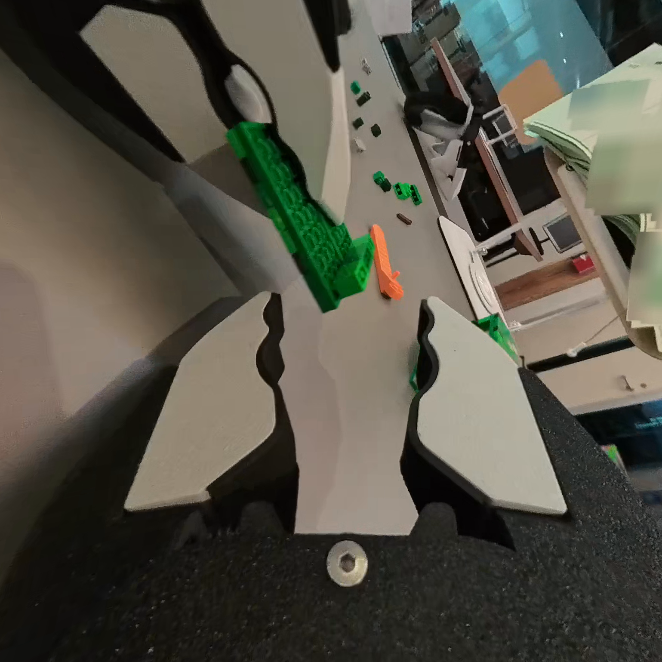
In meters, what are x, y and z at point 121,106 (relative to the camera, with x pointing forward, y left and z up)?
(0.115, 0.067, 0.073)

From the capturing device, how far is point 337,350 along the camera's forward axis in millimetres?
200

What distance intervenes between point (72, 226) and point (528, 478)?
0.476 feet

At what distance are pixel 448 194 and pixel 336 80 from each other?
0.54 m

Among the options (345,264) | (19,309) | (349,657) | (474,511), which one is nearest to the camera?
(349,657)

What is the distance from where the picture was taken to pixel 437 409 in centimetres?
7.8

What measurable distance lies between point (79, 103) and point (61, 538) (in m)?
0.15

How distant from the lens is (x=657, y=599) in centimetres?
4.8

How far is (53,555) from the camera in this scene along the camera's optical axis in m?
0.06

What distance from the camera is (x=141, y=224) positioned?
0.443 ft

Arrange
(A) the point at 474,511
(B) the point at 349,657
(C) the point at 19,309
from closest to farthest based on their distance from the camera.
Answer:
(B) the point at 349,657
(A) the point at 474,511
(C) the point at 19,309

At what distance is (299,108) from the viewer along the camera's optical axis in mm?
110

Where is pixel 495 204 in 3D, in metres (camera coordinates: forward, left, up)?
(1.652, -0.822, 0.628)

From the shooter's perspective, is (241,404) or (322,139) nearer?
(241,404)

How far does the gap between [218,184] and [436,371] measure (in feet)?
0.34

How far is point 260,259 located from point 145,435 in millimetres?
118

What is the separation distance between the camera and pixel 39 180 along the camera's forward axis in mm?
114

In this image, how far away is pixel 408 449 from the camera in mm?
73

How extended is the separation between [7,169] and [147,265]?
44 mm

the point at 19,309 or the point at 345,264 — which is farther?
the point at 345,264

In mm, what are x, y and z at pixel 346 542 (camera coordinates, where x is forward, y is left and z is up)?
(52, -3, -31)

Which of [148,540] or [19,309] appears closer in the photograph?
[148,540]

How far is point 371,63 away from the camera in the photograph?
505mm
